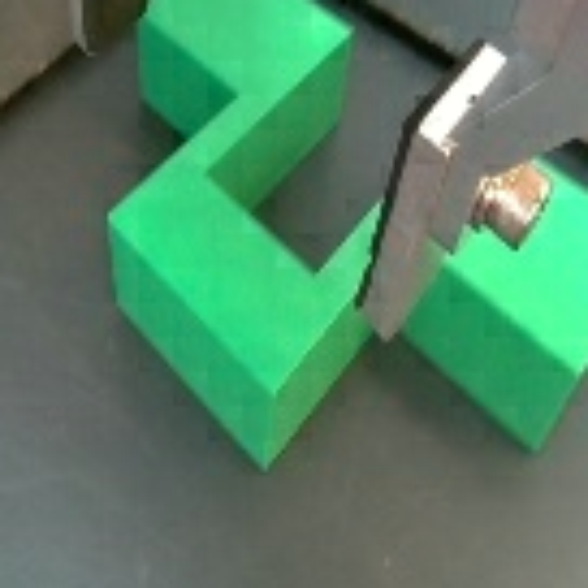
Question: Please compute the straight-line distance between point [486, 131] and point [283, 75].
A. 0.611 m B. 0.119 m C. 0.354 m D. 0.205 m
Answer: B

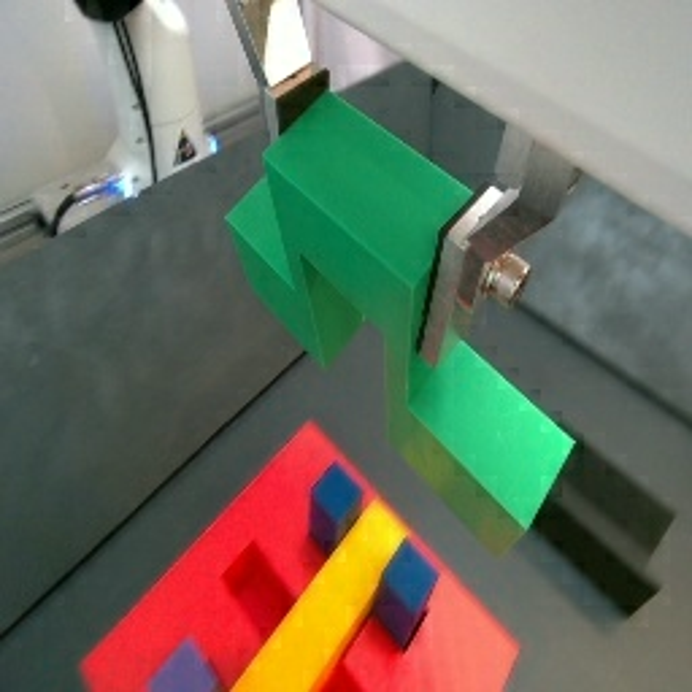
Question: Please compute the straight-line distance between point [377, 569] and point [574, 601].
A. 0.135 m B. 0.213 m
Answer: B

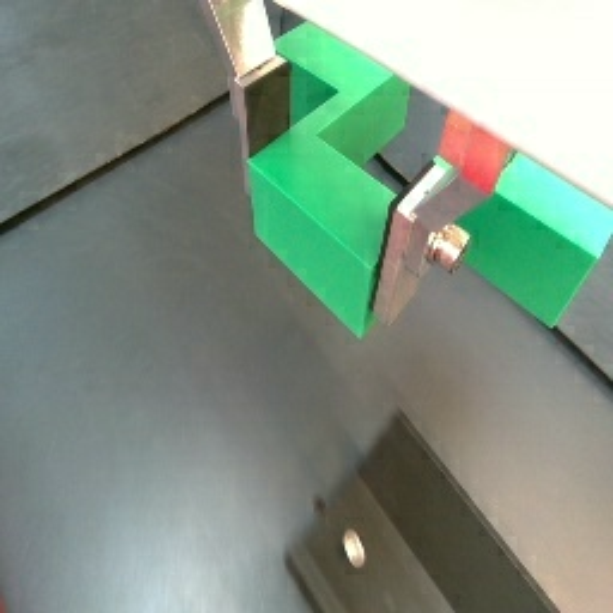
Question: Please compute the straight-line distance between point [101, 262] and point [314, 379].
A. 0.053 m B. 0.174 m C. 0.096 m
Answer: B

